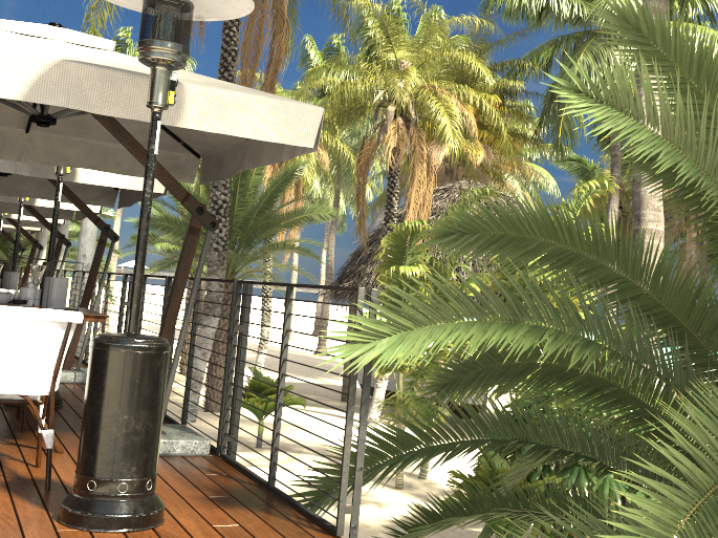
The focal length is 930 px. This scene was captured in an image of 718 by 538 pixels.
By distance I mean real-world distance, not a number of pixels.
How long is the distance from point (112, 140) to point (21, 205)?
12.8ft

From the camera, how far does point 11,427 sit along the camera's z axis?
18.8 feet

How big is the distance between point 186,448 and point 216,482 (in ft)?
2.29

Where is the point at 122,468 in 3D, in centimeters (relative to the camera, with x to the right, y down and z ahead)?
(-90, 75, 363)

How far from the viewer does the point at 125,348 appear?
363 cm

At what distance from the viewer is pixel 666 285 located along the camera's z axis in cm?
466

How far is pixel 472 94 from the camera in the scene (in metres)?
21.4

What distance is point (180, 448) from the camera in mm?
5245

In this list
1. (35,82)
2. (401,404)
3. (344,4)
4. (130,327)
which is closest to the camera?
(130,327)

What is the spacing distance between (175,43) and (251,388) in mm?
13182

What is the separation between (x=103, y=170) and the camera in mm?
6512

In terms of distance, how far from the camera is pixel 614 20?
4549mm

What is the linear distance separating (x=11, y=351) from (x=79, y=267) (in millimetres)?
17994

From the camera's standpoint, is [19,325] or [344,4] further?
[344,4]

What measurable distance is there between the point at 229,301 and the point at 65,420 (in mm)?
14349

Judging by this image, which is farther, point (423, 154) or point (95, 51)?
point (423, 154)

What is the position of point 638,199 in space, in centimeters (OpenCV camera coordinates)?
(343, -85, 1123)

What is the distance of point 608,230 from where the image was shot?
4.77 meters

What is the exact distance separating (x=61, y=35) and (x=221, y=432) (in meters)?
2.35

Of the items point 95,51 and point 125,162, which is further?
point 125,162

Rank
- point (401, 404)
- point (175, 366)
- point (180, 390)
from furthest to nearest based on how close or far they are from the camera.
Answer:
1. point (180, 390)
2. point (401, 404)
3. point (175, 366)

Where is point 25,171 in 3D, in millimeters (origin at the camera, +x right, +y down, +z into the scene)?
(-2564, -755, 7246)

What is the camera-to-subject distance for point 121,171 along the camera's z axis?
6558 millimetres
